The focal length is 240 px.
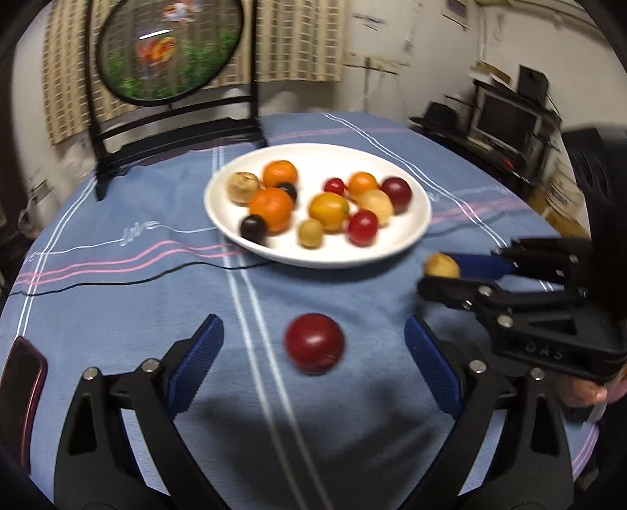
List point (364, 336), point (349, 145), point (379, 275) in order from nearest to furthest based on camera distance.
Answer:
point (364, 336) → point (379, 275) → point (349, 145)

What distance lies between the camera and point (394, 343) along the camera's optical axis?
0.526ft

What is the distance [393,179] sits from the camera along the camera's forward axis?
25.4cm

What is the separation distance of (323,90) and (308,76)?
0.213m

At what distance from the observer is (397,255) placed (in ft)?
0.726

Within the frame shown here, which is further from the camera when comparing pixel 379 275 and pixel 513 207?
pixel 513 207

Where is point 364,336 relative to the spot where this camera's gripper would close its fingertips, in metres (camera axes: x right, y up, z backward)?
(0.037, -0.029, -0.034)

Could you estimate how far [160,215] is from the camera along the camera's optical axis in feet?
0.838

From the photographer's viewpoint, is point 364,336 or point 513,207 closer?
point 364,336

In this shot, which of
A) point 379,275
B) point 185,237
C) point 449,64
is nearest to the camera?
point 379,275

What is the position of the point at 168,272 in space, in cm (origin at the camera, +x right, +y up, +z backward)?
(-13.2, -2.1, -19.0)

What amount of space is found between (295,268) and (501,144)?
154.3cm

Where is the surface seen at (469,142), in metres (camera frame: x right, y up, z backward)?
(0.780, 0.532, -0.931)

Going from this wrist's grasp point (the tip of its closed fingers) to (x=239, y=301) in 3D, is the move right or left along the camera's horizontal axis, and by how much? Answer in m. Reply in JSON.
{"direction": "left", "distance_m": 0.056}

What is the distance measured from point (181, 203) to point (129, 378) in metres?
0.271

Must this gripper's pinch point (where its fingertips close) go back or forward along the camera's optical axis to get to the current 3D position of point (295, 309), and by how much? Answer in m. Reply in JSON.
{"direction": "forward", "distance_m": 0.046}

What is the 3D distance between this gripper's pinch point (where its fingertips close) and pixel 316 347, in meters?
0.022

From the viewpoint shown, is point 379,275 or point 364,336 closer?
point 364,336

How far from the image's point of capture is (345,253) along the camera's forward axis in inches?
8.65

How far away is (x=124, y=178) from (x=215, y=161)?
198 mm

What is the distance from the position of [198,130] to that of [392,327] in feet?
1.546

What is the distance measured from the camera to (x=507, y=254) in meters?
0.127

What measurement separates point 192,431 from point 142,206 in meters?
0.289

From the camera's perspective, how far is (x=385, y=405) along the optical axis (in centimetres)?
12.5

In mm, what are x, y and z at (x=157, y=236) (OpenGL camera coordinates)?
(-164, 13, -215)

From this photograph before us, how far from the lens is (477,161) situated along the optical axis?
89.7cm

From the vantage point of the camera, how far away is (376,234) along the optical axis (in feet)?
0.721
